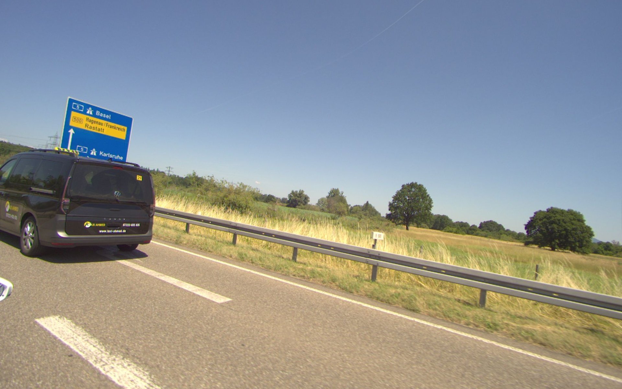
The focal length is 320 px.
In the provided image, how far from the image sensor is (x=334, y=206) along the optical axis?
73389 mm

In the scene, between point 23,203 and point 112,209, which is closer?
point 112,209

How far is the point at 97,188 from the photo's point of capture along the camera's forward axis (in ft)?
15.6

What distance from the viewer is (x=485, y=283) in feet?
18.0

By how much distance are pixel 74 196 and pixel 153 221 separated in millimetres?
1149

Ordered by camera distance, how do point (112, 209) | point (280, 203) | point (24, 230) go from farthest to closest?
1. point (280, 203)
2. point (24, 230)
3. point (112, 209)

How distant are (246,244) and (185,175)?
53.5 m

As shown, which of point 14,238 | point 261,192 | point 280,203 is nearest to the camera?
point 14,238

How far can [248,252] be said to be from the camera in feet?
25.6

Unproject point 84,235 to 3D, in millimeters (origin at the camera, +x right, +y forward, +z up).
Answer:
(-3275, 4599, -449)

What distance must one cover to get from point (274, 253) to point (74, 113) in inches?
601

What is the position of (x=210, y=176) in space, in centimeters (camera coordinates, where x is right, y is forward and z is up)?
(-1979, 6189, 506)

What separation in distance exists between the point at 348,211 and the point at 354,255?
6644 cm

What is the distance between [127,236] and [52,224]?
1290 mm

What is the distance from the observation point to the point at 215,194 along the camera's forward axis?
41.5 metres

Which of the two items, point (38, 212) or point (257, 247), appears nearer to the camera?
point (38, 212)

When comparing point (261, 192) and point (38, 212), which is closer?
point (38, 212)

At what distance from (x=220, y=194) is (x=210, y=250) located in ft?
114

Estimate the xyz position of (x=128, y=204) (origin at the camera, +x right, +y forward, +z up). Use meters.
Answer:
(-2.90, 5.03, -0.02)

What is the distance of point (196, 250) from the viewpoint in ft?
26.1

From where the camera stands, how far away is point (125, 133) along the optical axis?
18.8 meters

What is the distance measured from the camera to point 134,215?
5.20 m

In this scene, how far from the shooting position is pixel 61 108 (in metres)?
16.2
